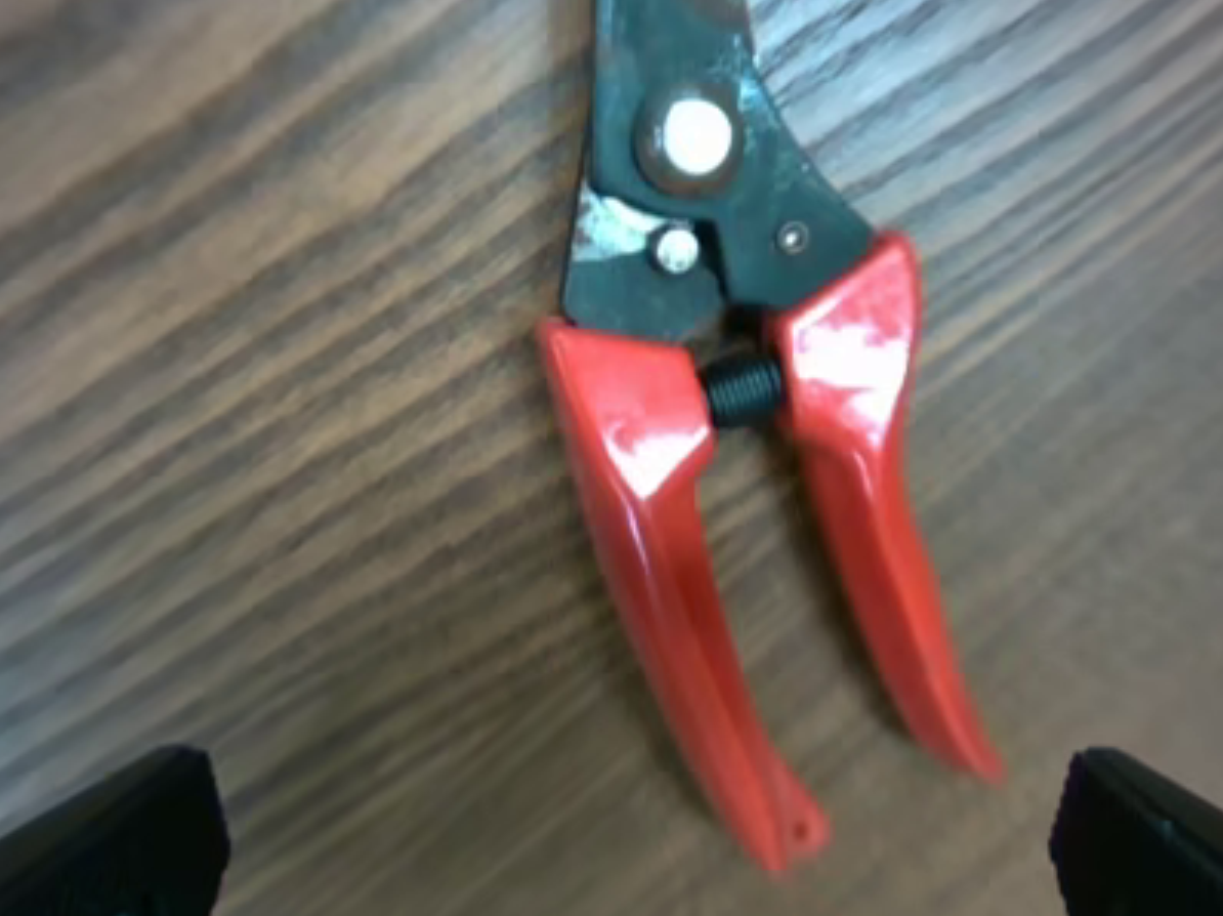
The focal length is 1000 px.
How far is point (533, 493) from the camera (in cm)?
14.7
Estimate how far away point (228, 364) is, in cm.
13.1
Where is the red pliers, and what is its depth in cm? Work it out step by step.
Location: (723, 238)
Endpoints: (560, 412), (918, 322)
Size in the image = √((918 − 560)² + (412 − 322)²) = 369 px
Physical size ≈ 4.9 cm
Distance = focal length × physical size ÷ size in the image = 1000 × 4.9 ÷ 369 = 13.3 cm
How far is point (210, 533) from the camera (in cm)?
13.8
